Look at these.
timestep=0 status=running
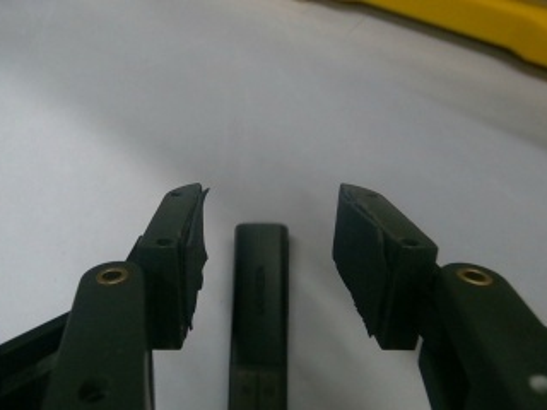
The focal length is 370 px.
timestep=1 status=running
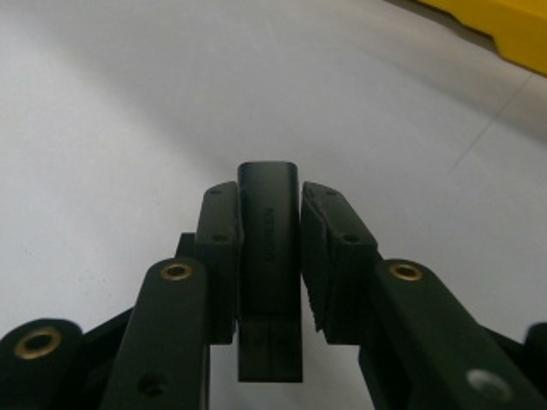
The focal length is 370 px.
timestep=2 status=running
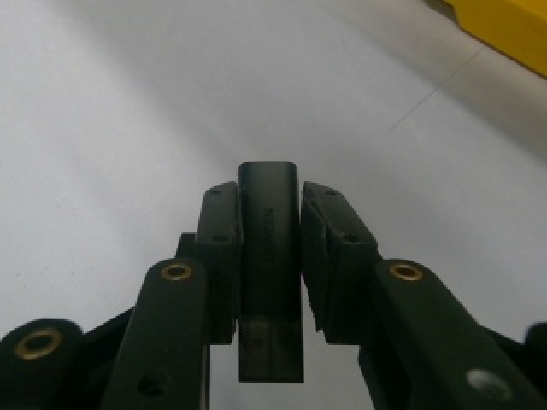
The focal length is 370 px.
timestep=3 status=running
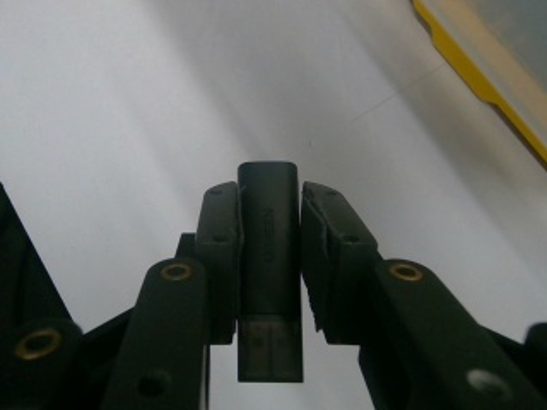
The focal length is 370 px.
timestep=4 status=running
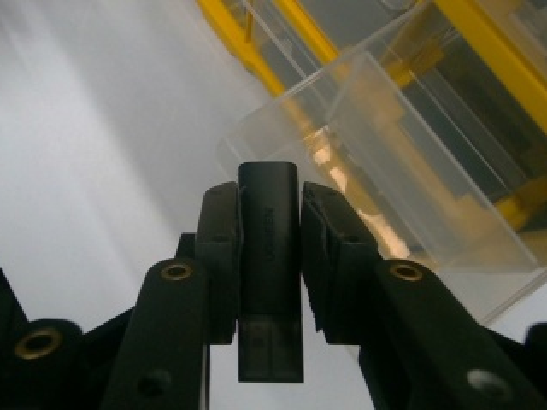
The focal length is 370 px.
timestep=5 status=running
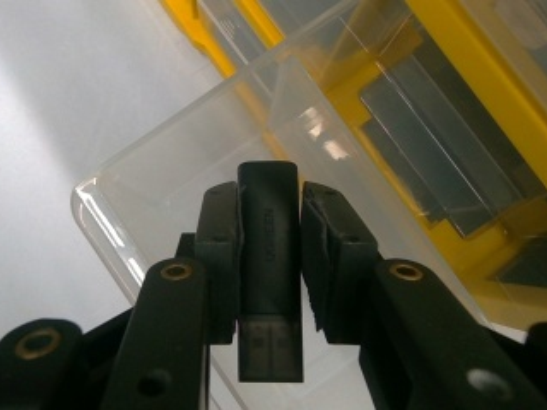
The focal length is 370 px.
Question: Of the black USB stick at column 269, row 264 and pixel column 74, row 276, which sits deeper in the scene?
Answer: Checking the black USB stick at column 269, row 264 against pixel column 74, row 276, the farther from the camera turns out to be pixel column 74, row 276.

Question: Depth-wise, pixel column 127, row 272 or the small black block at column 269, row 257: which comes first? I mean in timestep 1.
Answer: From the camera's viewpoint, the closer of pixel column 127, row 272 and the small black block at column 269, row 257 is the small black block at column 269, row 257.

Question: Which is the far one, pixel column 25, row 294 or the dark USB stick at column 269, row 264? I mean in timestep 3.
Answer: Looking at pixel column 25, row 294 and the dark USB stick at column 269, row 264, the one further back is pixel column 25, row 294.

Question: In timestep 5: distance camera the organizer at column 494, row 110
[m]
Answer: From the lens, the organizer at column 494, row 110 is about 0.104 metres away.

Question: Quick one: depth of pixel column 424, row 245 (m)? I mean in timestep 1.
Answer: From the lens, pixel column 424, row 245 is about 0.140 metres away.

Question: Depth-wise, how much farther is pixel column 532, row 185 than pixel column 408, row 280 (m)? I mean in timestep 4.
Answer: Subtracting the depth of pixel column 408, row 280 from that of pixel column 532, row 185 gives 0.164 metres.

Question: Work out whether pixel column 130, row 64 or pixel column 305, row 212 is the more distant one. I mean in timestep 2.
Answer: Seen from the camera, of pixel column 130, row 64 and pixel column 305, row 212 the further one is pixel column 130, row 64.

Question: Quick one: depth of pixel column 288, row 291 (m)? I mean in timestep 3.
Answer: The distance between the lens and pixel column 288, row 291 is 0.095 metres.

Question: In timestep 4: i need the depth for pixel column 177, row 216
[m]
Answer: Pixel column 177, row 216 has a depth from the camera of 0.333 metres.

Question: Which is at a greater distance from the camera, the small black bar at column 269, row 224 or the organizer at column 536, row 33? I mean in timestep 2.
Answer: Comparing the small black bar at column 269, row 224 with the organizer at column 536, row 33, the object at greater depth is the organizer.

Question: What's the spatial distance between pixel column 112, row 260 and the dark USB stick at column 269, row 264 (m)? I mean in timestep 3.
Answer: In the real scene, pixel column 112, row 260 and the dark USB stick at column 269, row 264 are separated by 0.160 metres, point to point.

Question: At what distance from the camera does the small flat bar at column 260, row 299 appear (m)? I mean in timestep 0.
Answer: The z-distance from the camera to the small flat bar at column 260, row 299 is 0.113 metres.

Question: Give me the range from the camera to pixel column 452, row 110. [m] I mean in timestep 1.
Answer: From the lens, pixel column 452, row 110 is about 0.174 metres away.

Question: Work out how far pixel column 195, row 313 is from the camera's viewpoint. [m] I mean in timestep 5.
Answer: The distance from the camera to pixel column 195, row 313 is 0.061 metres.

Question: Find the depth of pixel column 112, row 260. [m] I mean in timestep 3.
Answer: Looking through the camera, pixel column 112, row 260 is about 0.221 metres away.

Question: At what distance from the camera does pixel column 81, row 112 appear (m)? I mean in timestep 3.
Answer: Pixel column 81, row 112 has a depth from the camera of 0.234 metres.

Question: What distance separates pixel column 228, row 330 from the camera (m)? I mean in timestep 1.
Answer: The camera sees pixel column 228, row 330 at a depth of 0.079 metres.

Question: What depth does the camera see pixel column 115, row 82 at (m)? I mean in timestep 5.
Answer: Pixel column 115, row 82 sits 0.297 metres from the camera.

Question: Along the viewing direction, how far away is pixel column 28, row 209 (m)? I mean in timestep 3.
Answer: The z-distance from the camera to pixel column 28, row 209 is 0.222 metres.

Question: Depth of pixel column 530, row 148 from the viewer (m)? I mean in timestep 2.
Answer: The distance from the camera to pixel column 530, row 148 is 0.173 metres.

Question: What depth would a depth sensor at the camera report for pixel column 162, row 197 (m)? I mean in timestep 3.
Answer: From the lens, pixel column 162, row 197 is about 0.229 metres away.

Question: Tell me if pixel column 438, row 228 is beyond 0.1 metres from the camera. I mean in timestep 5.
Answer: yes

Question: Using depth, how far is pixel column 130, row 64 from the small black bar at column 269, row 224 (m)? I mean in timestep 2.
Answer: Pixel column 130, row 64 and the small black bar at column 269, row 224 are 0.137 metres apart.

